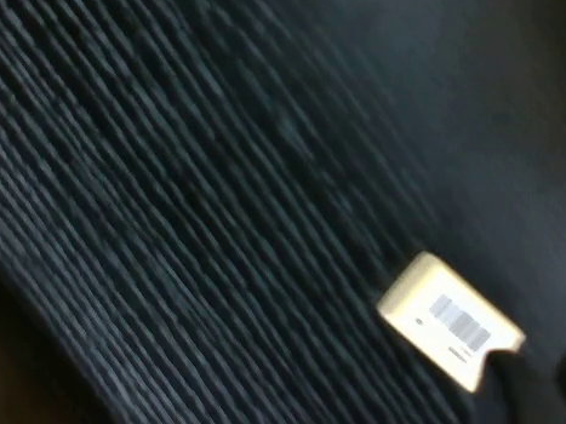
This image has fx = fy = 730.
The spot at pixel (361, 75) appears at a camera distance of 21.6 cm.
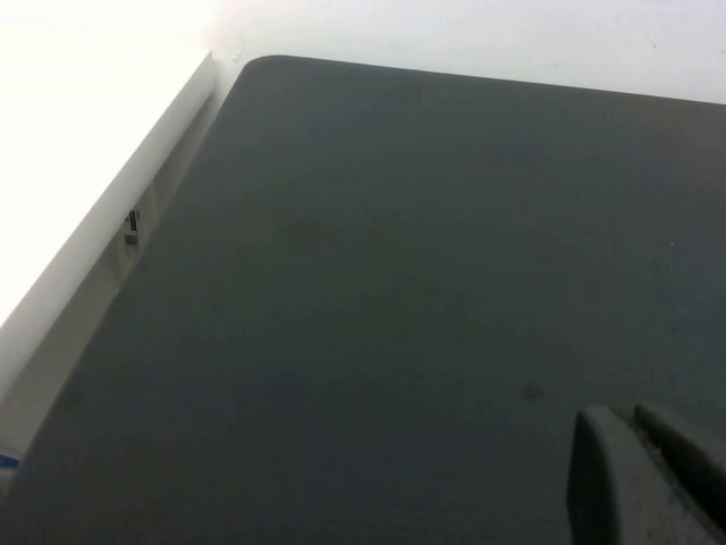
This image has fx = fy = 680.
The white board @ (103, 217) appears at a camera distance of 42.0 cm.
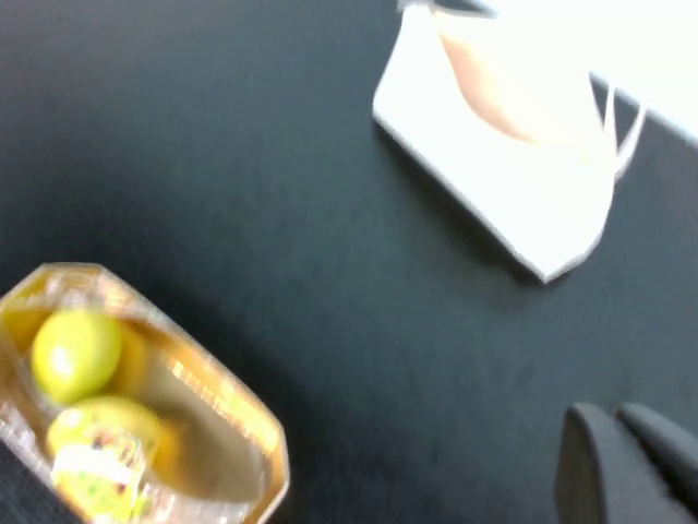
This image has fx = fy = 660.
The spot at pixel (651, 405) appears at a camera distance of 44.2 cm.
